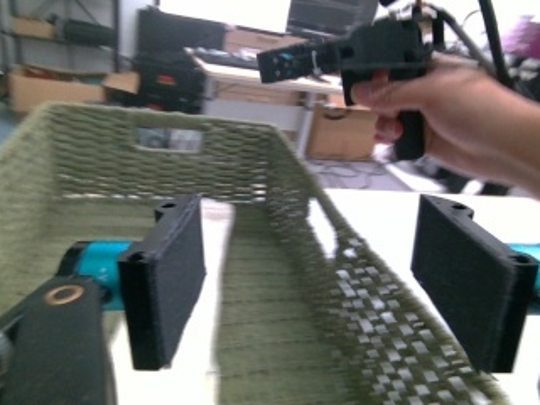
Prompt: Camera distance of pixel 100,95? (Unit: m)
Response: 2.342

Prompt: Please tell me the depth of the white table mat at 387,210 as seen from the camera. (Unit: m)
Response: 0.594

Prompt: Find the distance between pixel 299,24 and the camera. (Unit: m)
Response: 1.765

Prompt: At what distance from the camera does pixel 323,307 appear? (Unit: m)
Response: 0.316

